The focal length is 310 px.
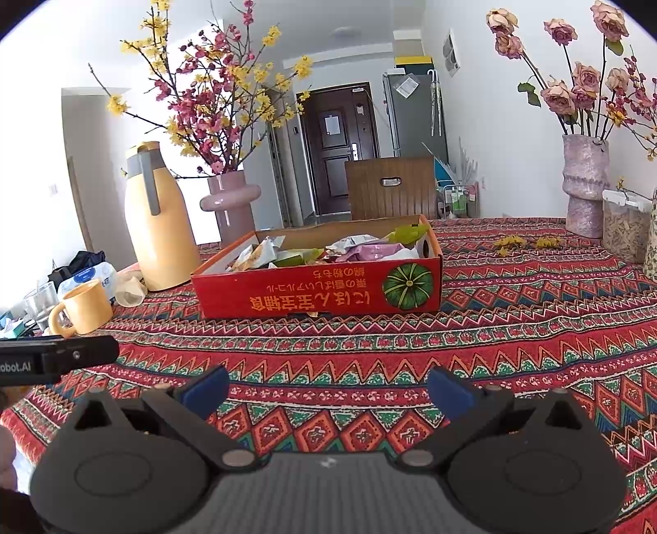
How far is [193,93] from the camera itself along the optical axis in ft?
1.573

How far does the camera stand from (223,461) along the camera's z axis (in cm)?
5.3

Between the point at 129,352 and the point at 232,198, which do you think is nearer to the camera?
the point at 129,352

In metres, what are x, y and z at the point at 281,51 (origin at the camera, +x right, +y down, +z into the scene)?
(-0.681, -3.476, 3.266)

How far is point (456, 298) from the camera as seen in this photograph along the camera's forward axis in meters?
0.370

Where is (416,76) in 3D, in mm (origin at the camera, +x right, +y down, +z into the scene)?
(876, -2224, 2406)

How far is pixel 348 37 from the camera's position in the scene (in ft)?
9.735

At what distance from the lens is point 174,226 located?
54.7cm

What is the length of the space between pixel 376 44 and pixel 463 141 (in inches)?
106.96

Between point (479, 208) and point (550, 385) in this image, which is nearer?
point (550, 385)

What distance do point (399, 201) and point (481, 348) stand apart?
3.602 feet

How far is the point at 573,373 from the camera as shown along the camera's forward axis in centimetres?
20.6

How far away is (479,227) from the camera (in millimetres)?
655

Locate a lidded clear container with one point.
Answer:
(624, 226)

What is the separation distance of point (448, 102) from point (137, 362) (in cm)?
295.4

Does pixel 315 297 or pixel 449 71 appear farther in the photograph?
pixel 449 71

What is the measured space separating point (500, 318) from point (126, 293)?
2.153ft

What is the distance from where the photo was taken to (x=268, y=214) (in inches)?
128.54
